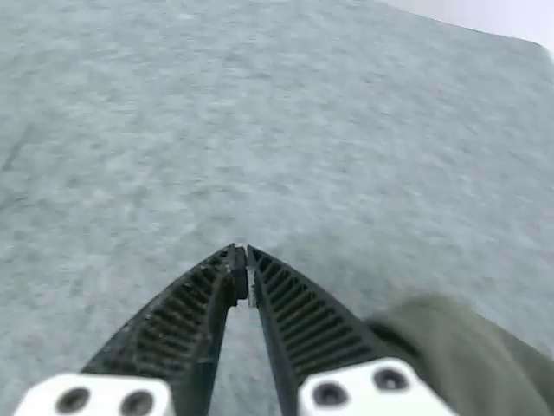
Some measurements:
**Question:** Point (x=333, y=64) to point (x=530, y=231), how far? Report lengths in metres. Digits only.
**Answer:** 0.206

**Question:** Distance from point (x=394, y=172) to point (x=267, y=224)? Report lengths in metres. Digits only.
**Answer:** 0.112

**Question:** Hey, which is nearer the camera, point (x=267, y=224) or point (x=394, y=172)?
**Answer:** point (x=267, y=224)

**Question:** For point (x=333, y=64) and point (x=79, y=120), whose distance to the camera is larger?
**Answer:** point (x=333, y=64)

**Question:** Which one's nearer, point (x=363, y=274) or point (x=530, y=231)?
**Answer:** point (x=363, y=274)

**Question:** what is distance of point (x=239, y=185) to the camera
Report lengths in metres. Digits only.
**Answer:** 0.263

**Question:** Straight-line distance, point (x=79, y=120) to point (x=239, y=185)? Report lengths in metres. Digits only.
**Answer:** 0.114

